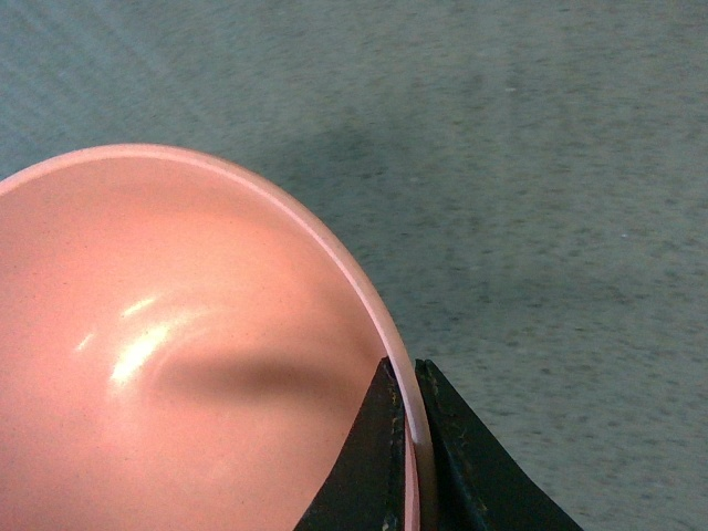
From the viewpoint of this photo, the bowl at pixel (x=165, y=365) is 14.3 centimeters away.
The depth of pixel (x=405, y=135) is 26.7 centimeters.
From the camera's viewpoint, the farther of pixel (x=132, y=227) and pixel (x=579, y=240) is pixel (x=579, y=240).
